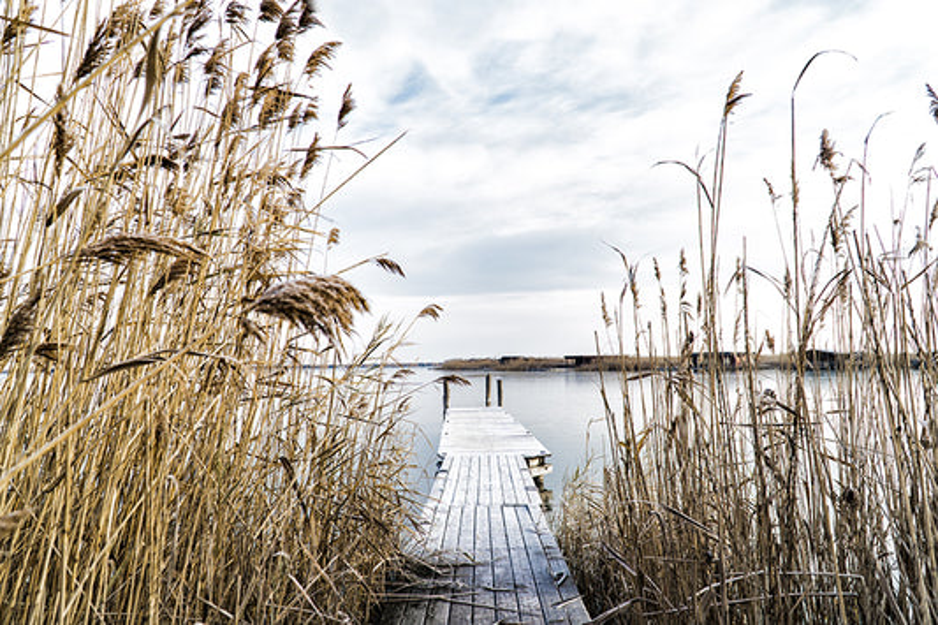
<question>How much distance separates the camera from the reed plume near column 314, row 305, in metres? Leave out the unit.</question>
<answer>1.315</answer>
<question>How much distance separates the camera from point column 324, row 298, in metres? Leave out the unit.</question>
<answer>1.326</answer>
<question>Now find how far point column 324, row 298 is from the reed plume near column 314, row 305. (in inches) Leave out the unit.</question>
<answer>1.0</answer>
